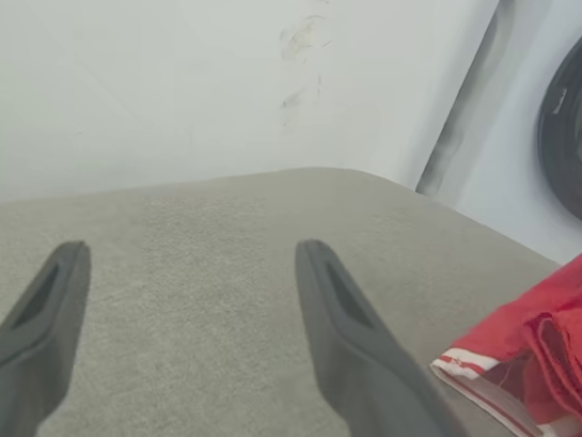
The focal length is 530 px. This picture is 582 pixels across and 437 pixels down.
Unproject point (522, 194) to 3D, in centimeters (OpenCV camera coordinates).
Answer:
(45.4, -4.8, 111.3)

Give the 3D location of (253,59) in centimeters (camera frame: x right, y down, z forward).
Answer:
(-4.9, -21.4, 70.3)

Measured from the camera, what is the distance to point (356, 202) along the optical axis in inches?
20.51

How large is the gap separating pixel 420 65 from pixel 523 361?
29.83 inches

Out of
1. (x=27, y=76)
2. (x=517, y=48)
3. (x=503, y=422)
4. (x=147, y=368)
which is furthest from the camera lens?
(x=517, y=48)

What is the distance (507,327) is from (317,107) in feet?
1.902

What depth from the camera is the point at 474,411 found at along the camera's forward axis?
0.292m

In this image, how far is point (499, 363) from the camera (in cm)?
30.5

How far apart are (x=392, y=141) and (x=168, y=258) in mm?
763

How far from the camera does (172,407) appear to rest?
221 millimetres

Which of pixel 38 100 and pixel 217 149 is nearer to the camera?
pixel 38 100

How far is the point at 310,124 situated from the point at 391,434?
0.796 m

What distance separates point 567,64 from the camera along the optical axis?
3.240 feet

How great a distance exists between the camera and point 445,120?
1124mm

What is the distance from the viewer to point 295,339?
0.291 metres

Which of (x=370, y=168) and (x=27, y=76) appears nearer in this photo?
(x=27, y=76)

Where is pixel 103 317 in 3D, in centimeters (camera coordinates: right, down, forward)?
(-9.6, 5.1, 25.9)

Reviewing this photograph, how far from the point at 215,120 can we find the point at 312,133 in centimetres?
20.5

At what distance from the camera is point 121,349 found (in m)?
0.241

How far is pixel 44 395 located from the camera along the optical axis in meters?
0.077

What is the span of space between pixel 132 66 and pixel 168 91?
0.195 feet

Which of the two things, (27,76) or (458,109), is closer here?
(27,76)

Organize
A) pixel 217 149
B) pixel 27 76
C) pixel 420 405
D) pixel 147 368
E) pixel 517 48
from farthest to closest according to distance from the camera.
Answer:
pixel 517 48 > pixel 217 149 > pixel 27 76 > pixel 147 368 > pixel 420 405
